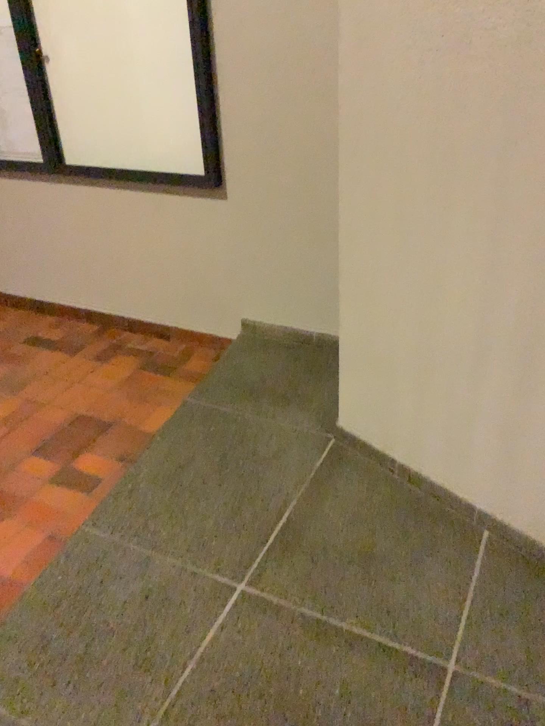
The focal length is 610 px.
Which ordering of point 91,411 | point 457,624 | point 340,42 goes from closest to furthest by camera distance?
point 457,624 → point 340,42 → point 91,411

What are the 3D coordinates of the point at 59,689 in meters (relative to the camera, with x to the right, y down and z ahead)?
(-0.51, 0.81, 1.46)

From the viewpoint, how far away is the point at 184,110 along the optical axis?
2.64 meters

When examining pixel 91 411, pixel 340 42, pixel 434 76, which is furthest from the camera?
pixel 91 411

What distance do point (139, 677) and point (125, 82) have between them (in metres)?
2.38

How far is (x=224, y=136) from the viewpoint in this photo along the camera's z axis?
8.62 feet

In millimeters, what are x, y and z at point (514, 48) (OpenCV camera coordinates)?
(509, -645, 1271)

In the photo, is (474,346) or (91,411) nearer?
(474,346)

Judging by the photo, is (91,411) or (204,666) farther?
(91,411)

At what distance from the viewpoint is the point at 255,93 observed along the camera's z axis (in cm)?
246

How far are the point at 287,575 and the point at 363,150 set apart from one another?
4.00 ft

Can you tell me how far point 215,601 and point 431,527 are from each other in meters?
0.68

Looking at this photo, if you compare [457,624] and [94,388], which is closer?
[457,624]

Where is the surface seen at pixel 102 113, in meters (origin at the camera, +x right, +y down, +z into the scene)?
(-0.79, -1.14, 2.85)

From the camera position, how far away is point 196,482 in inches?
82.0

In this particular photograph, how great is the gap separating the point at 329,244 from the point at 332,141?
0.43m

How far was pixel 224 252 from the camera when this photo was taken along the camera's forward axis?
291 cm

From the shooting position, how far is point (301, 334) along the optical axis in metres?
2.90

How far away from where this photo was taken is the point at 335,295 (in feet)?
9.09

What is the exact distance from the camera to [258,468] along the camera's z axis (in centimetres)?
213

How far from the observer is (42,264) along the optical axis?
3547mm

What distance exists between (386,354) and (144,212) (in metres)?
1.65

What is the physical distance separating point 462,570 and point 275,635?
56cm
